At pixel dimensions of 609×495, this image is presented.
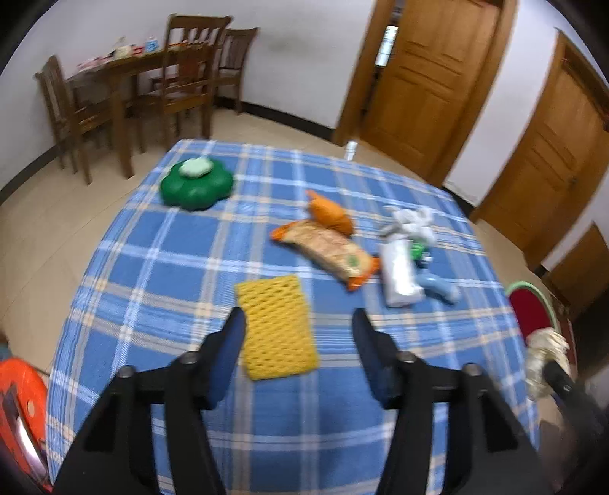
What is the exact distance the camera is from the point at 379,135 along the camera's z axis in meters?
1.886

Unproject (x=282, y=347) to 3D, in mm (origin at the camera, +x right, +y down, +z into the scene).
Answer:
(-14, 69, 158)

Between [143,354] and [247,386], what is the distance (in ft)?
0.281

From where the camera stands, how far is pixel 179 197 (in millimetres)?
232

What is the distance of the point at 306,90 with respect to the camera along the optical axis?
5.258 feet

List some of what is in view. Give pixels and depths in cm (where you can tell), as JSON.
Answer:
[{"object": "white packet", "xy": [398, 274], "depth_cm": 21.2}, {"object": "orange packet", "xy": [331, 211], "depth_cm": 23.2}, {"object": "yellow foam net", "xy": [278, 328]}, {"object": "orange snack bag", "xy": [327, 251], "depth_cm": 21.8}]

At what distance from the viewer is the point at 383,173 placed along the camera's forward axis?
0.405m

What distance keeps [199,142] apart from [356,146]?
1860mm

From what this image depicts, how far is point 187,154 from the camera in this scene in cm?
32.4

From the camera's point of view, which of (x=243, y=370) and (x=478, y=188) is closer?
(x=243, y=370)

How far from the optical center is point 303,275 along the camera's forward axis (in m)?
0.220

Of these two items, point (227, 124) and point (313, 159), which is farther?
point (227, 124)

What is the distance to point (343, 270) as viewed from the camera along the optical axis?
0.692ft

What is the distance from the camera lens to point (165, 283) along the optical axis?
0.182 metres

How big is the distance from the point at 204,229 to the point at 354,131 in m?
2.241

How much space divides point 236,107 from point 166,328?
2295 mm

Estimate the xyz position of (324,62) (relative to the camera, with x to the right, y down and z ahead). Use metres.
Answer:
(0.179, -1.468, 1.377)
